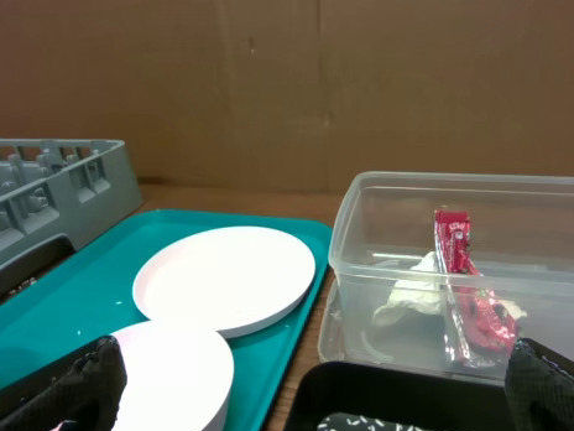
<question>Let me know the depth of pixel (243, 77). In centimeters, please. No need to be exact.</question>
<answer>roughly 60 centimeters</answer>
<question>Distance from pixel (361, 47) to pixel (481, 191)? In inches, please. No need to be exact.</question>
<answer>roughly 10 inches</answer>
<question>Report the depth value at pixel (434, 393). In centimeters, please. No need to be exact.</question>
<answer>roughly 25 centimeters</answer>
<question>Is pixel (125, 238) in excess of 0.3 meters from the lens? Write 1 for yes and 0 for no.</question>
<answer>1</answer>
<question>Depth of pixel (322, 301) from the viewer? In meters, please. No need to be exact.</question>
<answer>roughly 0.40 meters</answer>
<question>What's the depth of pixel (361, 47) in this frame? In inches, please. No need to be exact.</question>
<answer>roughly 21 inches</answer>
